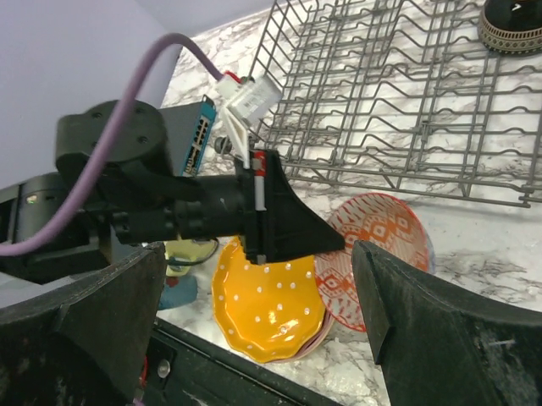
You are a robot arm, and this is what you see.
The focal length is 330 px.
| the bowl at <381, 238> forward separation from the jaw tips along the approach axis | 99 millimeters |
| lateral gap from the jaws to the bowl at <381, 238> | 110 millimeters right |
